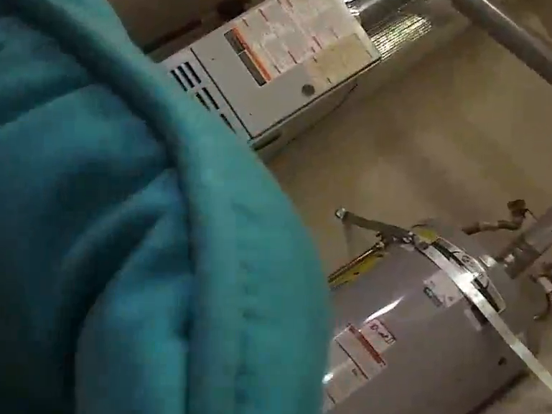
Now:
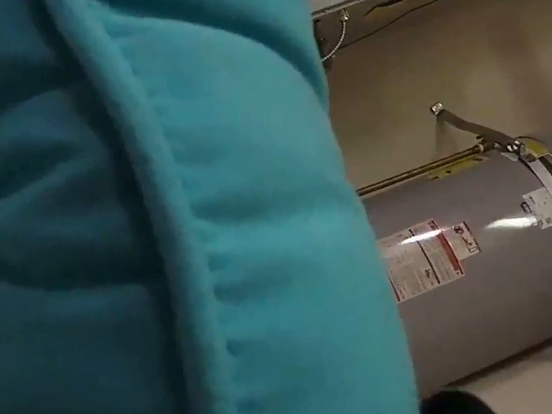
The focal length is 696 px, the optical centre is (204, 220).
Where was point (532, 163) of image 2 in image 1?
[426, 249]
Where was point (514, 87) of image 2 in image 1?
[408, 176]
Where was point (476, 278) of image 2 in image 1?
[399, 366]
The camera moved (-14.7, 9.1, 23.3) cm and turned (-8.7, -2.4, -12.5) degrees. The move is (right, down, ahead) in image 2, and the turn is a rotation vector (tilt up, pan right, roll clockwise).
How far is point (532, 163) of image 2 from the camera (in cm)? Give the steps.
Match in image 1: (426, 249)
Lens distortion: too large to triangulate
Depth by eye ~ 203.5 cm
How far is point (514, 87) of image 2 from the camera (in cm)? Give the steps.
Match in image 1: (408, 176)
Lens distortion: too large to triangulate
Depth by eye ~ 251.3 cm
